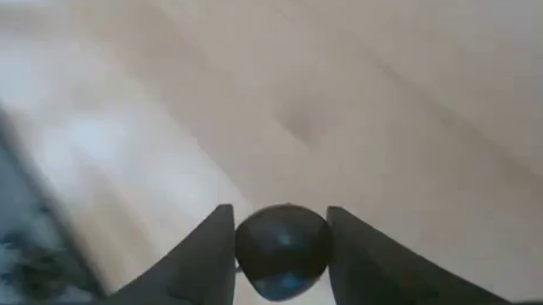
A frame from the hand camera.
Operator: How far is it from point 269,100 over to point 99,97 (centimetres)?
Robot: Approximately 14.4 cm.
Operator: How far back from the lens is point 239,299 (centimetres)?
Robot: Approximately 20.5 cm.
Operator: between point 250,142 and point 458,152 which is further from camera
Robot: Point 250,142.
